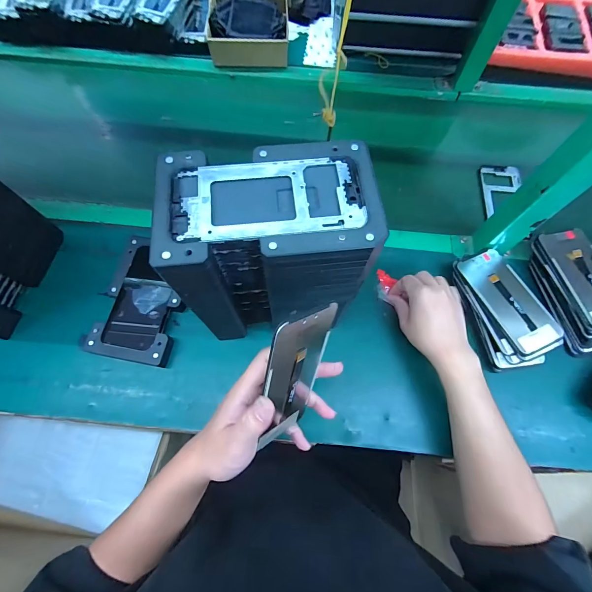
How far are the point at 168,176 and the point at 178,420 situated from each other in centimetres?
32.0

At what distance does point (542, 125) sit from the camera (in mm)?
695

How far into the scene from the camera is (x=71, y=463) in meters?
0.656

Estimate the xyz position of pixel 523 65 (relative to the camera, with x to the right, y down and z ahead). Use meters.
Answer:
(0.488, -0.495, 0.673)

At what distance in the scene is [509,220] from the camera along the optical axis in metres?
0.446

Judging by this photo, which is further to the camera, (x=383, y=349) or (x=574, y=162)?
(x=383, y=349)

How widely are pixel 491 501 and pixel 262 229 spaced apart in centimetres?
38.4

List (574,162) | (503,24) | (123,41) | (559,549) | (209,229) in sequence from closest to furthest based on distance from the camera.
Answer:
(209,229)
(559,549)
(574,162)
(503,24)
(123,41)

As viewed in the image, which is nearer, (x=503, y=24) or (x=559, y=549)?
(x=559, y=549)

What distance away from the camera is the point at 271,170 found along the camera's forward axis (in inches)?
10.90

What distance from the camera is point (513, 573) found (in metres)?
0.292

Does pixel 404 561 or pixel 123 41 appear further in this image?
pixel 123 41

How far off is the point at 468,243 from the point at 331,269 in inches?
14.63

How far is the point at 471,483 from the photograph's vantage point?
366 millimetres

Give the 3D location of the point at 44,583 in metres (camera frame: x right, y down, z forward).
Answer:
(-0.237, 0.272, 0.296)

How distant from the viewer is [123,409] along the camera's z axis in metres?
0.431

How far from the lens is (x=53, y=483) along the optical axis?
0.645m

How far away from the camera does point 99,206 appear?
0.559 meters

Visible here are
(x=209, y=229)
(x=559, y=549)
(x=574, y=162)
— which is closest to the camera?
(x=209, y=229)

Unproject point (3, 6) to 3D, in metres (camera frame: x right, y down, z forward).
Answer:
(-0.640, -0.634, 0.686)

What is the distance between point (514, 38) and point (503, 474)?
0.822m

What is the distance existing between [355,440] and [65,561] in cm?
33.6

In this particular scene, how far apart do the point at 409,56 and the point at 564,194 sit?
512 millimetres
